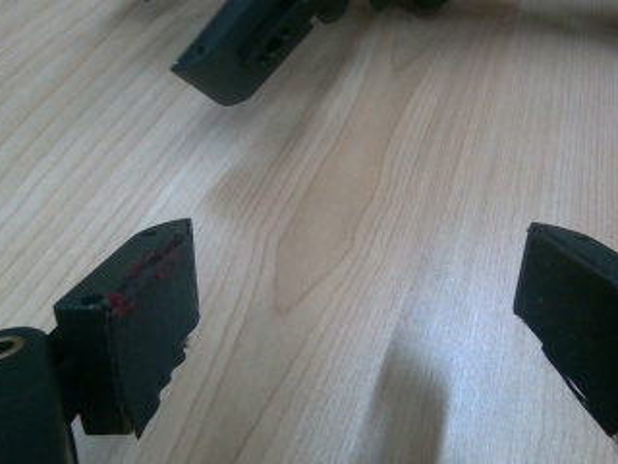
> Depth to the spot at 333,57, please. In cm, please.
The depth is 19 centimetres.
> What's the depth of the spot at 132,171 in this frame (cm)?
Around 15 centimetres.
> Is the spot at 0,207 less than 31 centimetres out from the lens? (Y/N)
Y
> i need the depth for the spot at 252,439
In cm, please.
11 centimetres or so.
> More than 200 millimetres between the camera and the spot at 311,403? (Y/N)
N
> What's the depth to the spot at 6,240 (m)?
0.13 metres from the camera.
